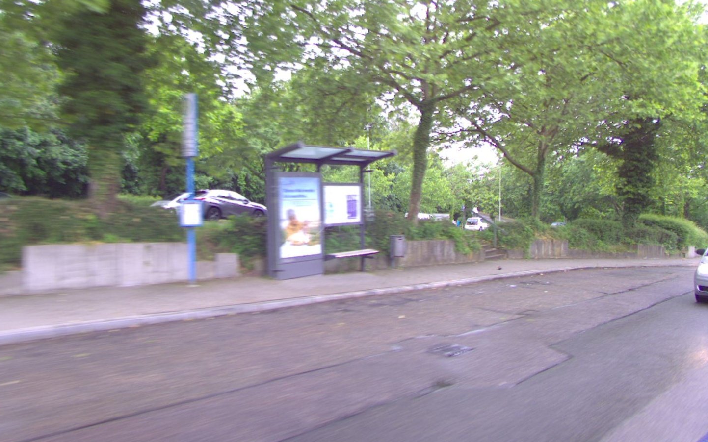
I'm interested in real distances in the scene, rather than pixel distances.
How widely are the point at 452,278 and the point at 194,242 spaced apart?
20.7ft

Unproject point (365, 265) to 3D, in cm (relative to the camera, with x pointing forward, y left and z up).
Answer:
(1278, -29, -111)

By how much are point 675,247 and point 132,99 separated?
29517 millimetres

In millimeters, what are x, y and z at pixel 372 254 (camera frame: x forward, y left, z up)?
(12619, -447, -832)

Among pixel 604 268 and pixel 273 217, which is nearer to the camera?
pixel 273 217

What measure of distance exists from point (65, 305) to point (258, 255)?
4715mm

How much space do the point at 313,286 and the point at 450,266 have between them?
6.26 metres

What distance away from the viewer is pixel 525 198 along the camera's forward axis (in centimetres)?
8207

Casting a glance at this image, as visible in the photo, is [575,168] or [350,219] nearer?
[350,219]

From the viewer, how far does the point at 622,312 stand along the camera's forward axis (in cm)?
924

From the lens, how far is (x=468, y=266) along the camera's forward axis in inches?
600

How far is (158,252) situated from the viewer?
8911mm

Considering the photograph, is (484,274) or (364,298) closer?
(364,298)

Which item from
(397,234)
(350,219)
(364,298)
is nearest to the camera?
(364,298)

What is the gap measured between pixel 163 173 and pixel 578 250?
69.2 feet

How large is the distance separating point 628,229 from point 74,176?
39.5m

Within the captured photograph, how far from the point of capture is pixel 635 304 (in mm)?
10183

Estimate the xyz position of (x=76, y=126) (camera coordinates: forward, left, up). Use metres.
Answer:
(8.49, 5.09, 1.68)

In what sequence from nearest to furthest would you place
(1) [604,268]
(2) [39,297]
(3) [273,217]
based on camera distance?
1. (2) [39,297]
2. (3) [273,217]
3. (1) [604,268]

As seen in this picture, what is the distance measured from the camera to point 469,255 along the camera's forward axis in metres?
16.9

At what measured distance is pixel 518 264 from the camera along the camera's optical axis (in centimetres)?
1662

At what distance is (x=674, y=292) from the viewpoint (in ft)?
40.7

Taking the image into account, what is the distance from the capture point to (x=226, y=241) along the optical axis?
434 inches
